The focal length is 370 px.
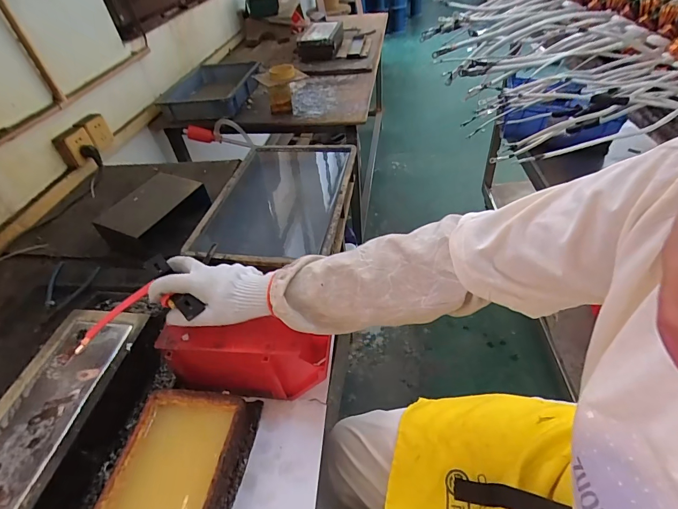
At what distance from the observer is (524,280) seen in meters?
0.31

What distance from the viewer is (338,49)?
6.577 feet

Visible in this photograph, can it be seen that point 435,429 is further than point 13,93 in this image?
No

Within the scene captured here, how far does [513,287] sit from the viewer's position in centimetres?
31.8

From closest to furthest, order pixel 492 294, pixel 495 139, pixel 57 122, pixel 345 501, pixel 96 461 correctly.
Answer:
pixel 492 294
pixel 96 461
pixel 345 501
pixel 57 122
pixel 495 139

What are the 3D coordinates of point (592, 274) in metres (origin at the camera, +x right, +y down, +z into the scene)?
(0.190, 0.015, 0.275)

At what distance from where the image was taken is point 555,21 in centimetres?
104.6

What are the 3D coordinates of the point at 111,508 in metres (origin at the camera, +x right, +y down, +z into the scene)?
(-0.256, 0.284, 0.412)

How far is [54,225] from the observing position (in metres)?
0.95

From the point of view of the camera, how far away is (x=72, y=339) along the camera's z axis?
22.12 inches

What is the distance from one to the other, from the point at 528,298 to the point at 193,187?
2.514 ft

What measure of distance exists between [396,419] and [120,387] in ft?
1.34

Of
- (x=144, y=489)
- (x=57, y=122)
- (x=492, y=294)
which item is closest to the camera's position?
(x=492, y=294)

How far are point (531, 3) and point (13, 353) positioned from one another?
5.484ft

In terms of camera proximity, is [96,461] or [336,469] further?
[336,469]

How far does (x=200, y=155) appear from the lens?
153.1 centimetres

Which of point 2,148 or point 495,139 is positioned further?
point 495,139

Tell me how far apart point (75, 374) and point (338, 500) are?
440 millimetres

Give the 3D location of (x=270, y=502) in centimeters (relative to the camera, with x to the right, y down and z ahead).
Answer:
(-8.4, 30.5, 45.2)

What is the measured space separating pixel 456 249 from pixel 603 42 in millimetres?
903

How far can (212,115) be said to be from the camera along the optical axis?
1451 millimetres

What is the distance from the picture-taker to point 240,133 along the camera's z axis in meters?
1.40

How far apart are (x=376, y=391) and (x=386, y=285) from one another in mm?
1098
